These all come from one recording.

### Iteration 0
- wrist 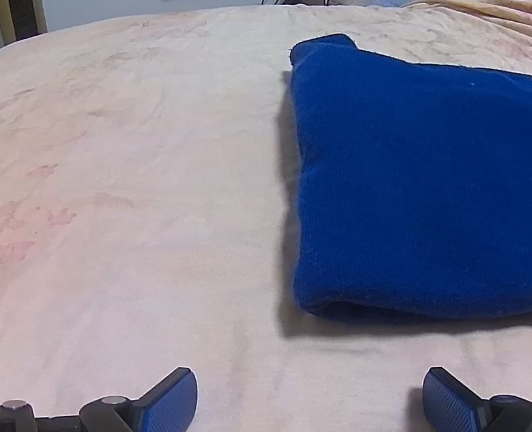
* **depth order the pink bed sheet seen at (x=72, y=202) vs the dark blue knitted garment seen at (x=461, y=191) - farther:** pink bed sheet

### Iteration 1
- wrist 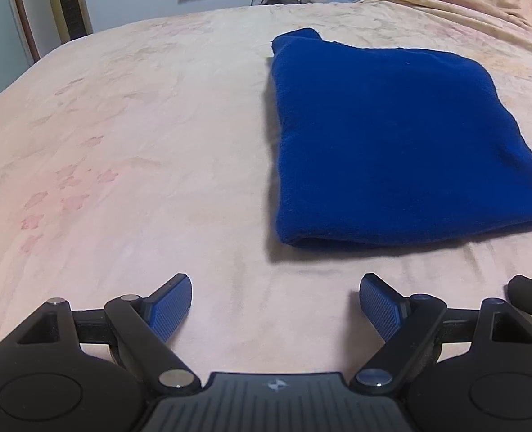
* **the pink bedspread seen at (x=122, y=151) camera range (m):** 0.264
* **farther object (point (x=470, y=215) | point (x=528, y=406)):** point (x=470, y=215)
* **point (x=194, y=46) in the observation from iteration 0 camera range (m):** 0.493
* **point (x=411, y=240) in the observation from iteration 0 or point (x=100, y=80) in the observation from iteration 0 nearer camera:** point (x=411, y=240) in the observation from iteration 0
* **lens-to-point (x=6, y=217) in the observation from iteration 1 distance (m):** 0.219
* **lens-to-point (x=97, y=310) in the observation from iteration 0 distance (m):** 0.187
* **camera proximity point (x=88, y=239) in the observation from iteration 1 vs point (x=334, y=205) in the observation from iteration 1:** point (x=334, y=205) in the observation from iteration 1
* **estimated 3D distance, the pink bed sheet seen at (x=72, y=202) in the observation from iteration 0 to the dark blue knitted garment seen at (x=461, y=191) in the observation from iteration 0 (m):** 0.214
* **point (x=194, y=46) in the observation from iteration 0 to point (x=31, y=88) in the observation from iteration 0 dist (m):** 0.189
